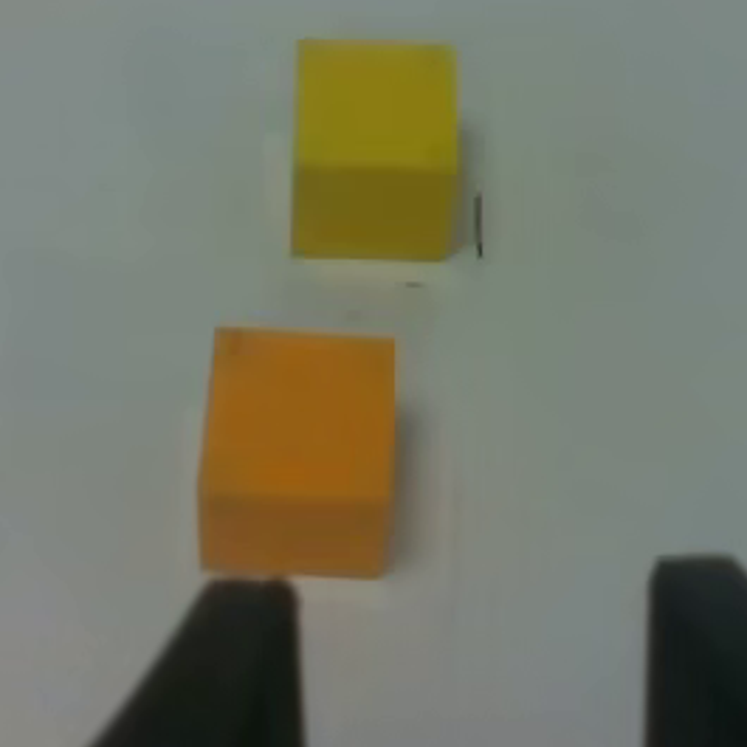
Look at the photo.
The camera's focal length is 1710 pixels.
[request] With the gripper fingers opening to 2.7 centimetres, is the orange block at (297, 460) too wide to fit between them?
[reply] yes
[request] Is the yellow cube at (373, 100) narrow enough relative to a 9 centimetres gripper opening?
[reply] yes
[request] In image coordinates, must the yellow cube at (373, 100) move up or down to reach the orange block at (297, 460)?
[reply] down
